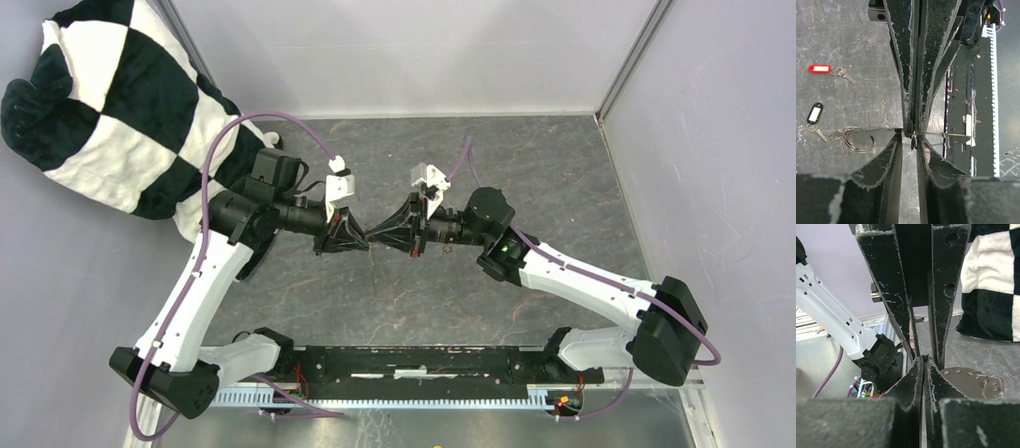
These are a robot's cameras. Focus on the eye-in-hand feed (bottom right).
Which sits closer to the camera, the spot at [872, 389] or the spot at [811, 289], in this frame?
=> The spot at [811, 289] is nearer the lens.
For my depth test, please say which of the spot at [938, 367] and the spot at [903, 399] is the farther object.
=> The more distant is the spot at [938, 367].
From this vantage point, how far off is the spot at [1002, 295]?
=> 18.4 inches, roughly.
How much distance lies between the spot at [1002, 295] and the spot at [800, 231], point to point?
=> It comes to 22.3 inches.
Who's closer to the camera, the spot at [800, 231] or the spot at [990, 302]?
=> The spot at [990, 302], by the look of it.
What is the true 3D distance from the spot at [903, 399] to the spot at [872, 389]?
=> Somewhere around 19.3 inches.
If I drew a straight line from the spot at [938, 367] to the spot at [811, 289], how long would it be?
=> About 12.1 inches apart.
